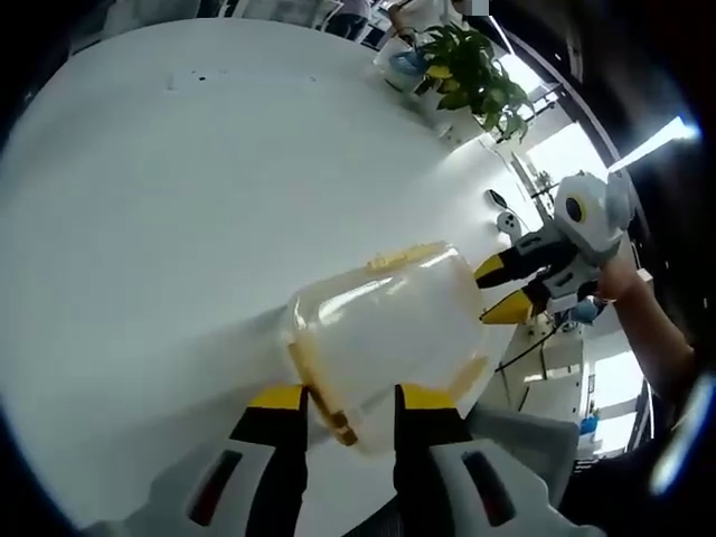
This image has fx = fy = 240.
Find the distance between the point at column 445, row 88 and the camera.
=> About 39.7 cm
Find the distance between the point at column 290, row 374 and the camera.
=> About 16.7 cm
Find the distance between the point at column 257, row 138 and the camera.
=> About 22.3 cm
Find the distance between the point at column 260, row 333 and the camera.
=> About 16.6 cm
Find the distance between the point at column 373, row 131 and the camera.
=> About 35.4 cm
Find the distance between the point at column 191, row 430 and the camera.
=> About 11.1 cm
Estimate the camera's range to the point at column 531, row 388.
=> About 216.4 cm
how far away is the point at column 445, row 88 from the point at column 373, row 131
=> About 27.0 cm
